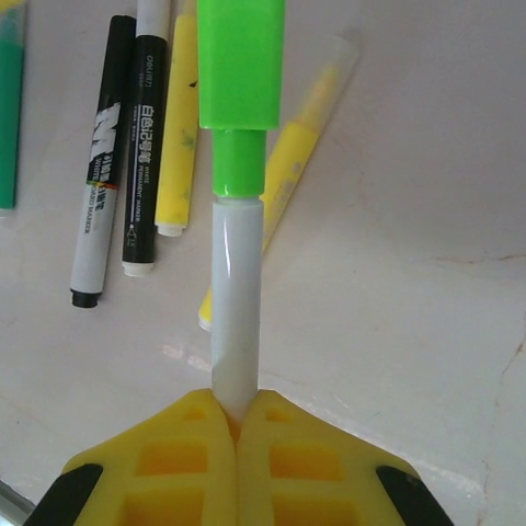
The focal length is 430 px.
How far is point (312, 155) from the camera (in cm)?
18.3
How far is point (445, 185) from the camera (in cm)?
16.4
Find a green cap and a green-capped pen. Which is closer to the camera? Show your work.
Green cap: at (240, 32), depth ≈ 6.4 cm
Green-capped pen: at (9, 24), depth ≈ 23.8 cm
Depths: 6.4 < 23.8
Answer: green cap
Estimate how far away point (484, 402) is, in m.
0.164
